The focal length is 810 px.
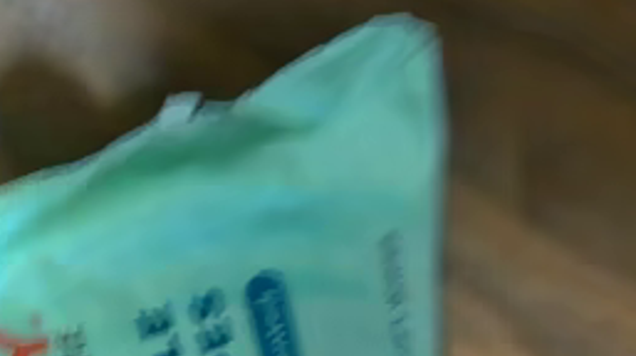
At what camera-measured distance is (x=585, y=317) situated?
0.140 m

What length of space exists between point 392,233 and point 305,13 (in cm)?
3.5

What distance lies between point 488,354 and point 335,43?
0.059m

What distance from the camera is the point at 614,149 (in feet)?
0.440

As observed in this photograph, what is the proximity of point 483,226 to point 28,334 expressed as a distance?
0.240 feet

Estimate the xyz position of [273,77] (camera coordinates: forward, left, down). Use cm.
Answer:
(11.7, 0.7, -1.4)

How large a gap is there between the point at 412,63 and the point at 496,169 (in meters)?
0.025

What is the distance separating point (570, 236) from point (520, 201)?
0.036ft

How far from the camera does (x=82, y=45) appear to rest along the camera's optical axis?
0.378ft

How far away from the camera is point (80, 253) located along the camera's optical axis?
10.0 cm

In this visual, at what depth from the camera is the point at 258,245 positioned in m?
0.107

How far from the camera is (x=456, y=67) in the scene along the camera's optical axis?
12.7 cm

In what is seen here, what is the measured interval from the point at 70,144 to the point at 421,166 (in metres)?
0.052

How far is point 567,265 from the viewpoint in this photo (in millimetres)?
137

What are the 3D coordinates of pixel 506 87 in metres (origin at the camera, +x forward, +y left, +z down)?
(0.129, -0.029, -0.014)

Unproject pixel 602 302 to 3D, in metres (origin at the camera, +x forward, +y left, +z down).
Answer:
(0.140, -0.048, 0.021)

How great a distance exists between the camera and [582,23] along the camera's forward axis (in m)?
0.129

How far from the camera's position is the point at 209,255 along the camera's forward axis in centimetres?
10.4
